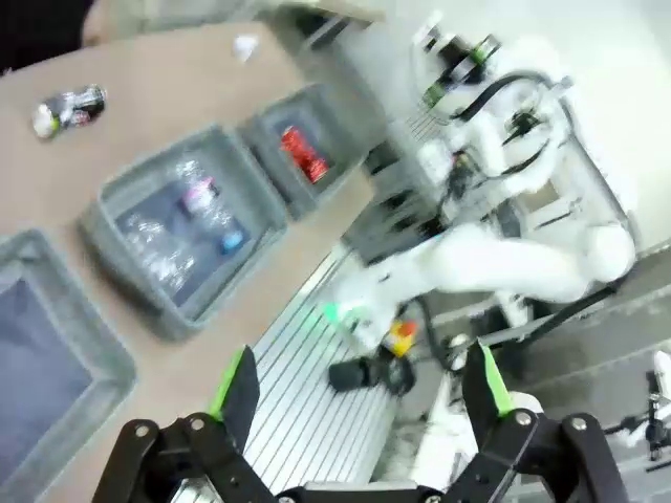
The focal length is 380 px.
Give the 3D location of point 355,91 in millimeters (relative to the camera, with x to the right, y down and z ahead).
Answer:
(147, -1569, 3354)

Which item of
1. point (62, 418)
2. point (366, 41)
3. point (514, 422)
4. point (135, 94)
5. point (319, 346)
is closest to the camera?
point (514, 422)

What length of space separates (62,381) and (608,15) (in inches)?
151.30

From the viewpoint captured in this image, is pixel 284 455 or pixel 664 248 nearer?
pixel 284 455

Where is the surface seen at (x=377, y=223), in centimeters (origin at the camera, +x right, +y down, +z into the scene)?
(26.0, -23.7, 260.9)

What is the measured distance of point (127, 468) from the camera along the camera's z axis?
0.07 metres

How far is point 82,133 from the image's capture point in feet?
1.52

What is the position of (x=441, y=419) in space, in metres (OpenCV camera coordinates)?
(0.292, 0.465, 1.001)

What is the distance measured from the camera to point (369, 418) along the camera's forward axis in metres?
0.95

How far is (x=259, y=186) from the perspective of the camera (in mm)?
631

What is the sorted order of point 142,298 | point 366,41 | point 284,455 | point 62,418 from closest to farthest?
1. point 62,418
2. point 142,298
3. point 284,455
4. point 366,41

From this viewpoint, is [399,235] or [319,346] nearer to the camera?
[319,346]

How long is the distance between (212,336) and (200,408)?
0.11 meters

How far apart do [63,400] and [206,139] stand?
0.46 metres

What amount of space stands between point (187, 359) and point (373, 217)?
2189 millimetres

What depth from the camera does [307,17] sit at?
2848 mm

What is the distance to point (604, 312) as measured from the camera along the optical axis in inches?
112.29

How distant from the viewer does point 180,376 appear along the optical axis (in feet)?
1.57

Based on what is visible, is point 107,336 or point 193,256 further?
point 193,256

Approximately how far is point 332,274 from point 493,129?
4.006ft

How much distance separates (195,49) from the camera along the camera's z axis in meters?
0.70

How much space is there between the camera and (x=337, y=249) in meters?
1.09

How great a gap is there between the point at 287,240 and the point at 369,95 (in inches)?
123.77
